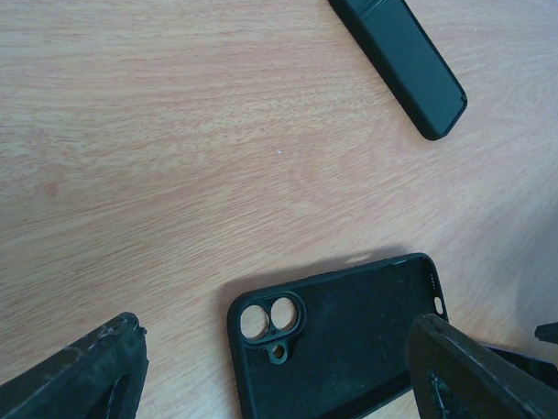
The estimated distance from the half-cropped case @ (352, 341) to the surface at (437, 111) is 207mm.
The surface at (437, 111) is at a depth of 302mm.
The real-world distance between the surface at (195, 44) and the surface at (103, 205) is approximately 109mm.
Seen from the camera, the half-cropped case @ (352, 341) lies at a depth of 206mm.
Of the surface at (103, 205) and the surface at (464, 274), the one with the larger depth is the surface at (464, 274).
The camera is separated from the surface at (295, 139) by 227mm.
